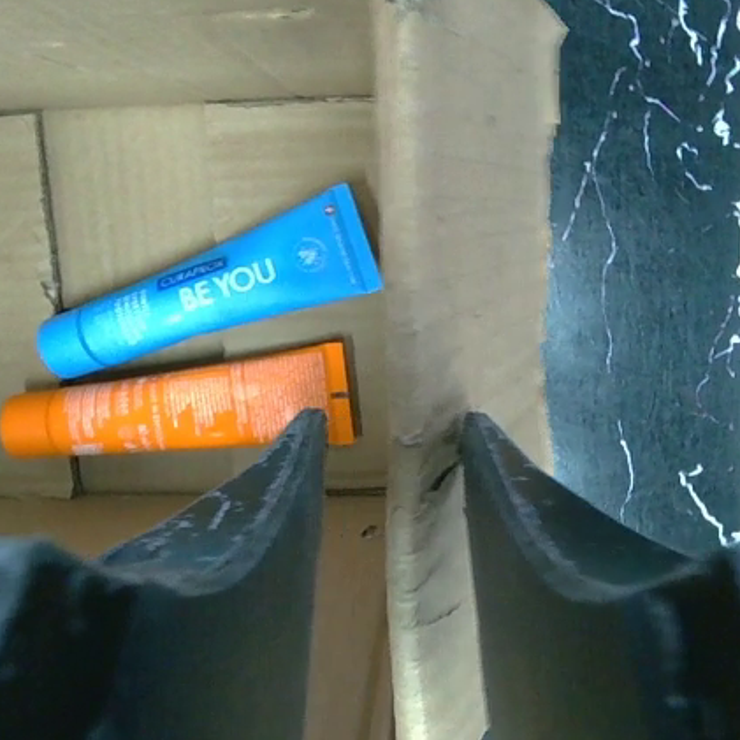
The blue tube at 303,261 left of the jaws? yes
Comparing the gripper with the orange plastic tube at 232,405, is the gripper the one farther to the right? yes
The orange plastic tube at 232,405 won't move. To reach it, does the blue tube at 303,261 go up or down in the image? down
